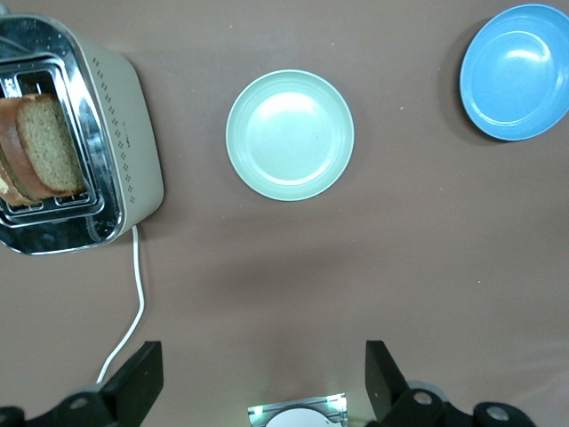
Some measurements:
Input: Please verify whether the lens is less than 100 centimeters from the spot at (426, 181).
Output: yes
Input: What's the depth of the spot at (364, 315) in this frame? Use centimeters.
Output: Estimated at 64.1 centimeters.
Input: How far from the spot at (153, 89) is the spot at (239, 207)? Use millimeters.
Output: About 227 millimeters, straight-line.
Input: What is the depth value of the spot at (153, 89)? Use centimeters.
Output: About 52.8 centimeters.
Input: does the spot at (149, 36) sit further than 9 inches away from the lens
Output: yes
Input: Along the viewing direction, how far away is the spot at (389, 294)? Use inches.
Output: It's 25.0 inches away.
